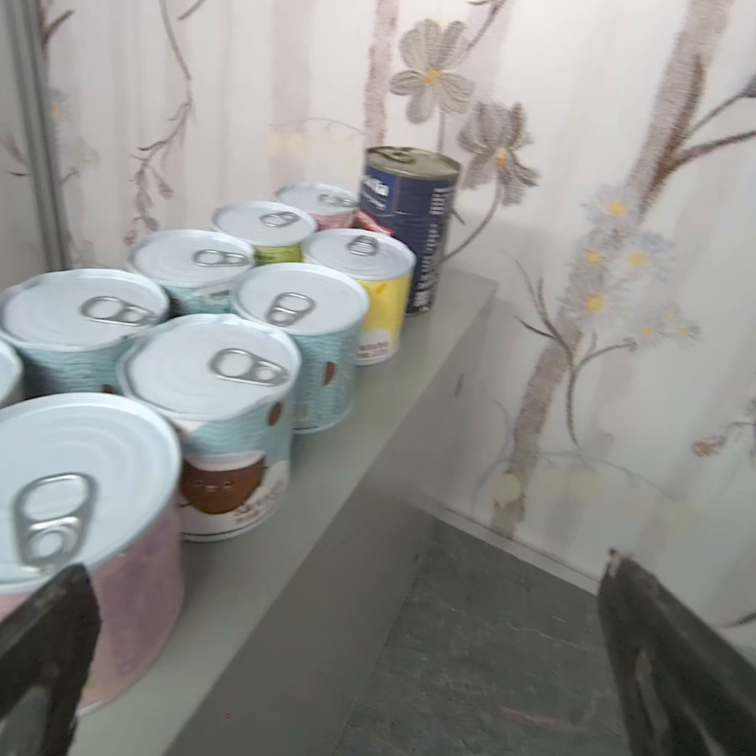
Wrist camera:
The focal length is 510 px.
finger-to-short can at pixel (69, 319) gap (centimeters): 19.2
the pale-lidded can at pixel (210, 369) L/R of the jaws: left
the pale-lidded can at pixel (210, 369) ahead of fingertips along the tool axis (centimeters): 11.8
